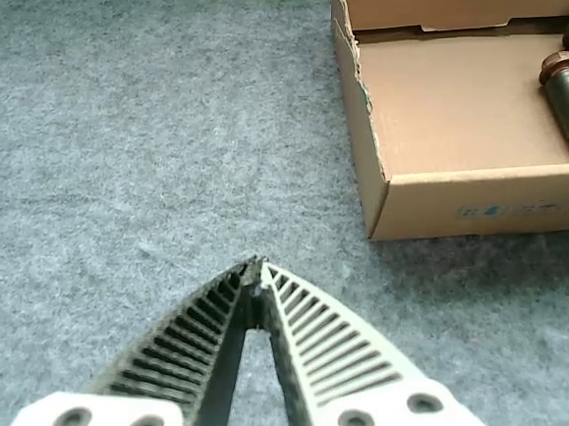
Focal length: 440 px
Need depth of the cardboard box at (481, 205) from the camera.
172 millimeters

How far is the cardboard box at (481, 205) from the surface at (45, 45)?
266 millimeters

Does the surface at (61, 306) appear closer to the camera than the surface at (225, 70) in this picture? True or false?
true

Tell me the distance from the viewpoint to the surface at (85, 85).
256 millimeters

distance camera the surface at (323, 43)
262 millimeters

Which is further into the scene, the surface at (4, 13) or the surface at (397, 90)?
the surface at (4, 13)

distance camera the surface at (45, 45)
273 millimeters

